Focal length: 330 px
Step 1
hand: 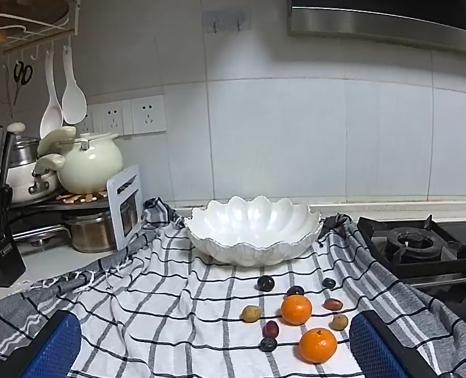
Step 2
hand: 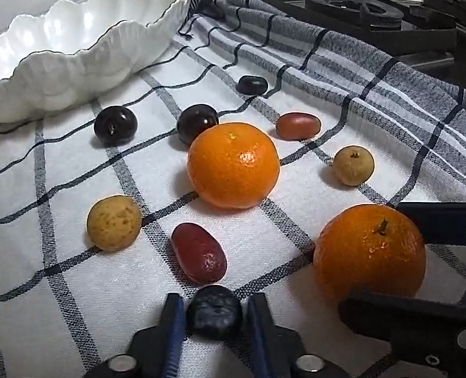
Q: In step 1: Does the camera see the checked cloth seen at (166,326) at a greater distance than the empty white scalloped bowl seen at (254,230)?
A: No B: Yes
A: A: No
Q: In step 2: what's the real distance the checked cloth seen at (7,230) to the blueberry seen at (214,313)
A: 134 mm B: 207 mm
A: A: 134 mm
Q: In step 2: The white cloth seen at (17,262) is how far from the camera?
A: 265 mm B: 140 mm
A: B: 140 mm
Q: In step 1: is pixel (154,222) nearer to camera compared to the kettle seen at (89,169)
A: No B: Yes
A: A: No
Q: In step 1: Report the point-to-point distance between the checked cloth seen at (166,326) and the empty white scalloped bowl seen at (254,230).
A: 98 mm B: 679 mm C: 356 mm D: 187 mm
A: C: 356 mm
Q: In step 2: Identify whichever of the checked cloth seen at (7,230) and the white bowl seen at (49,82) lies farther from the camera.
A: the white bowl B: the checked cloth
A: A: the white bowl
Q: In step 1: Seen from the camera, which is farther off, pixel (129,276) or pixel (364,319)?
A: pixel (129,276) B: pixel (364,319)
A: A: pixel (129,276)
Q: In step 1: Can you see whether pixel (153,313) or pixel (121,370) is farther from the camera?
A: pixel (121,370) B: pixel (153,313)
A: B: pixel (153,313)
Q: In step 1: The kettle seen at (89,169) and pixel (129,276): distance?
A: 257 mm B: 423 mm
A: A: 257 mm
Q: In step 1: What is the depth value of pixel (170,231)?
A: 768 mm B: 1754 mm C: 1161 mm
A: A: 768 mm
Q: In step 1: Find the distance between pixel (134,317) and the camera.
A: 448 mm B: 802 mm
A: A: 448 mm
